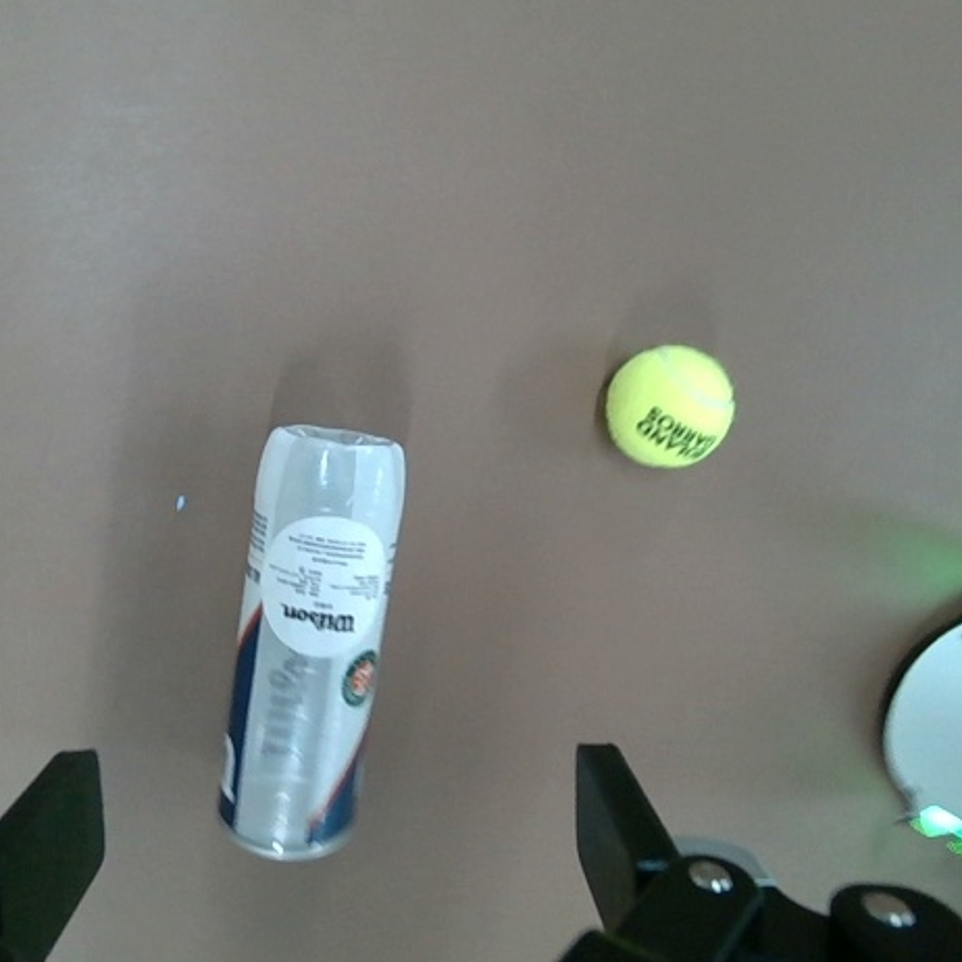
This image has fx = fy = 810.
If I wanted my jaws lined up with the can at (315,638), how far would I slide sideways? A rough figure will do. Tell me briefly.

Just about 1 inch left.

Quick one: depth of the can at (315,638)? A rough figure will do. Tell me briefly.

15 inches from the camera.

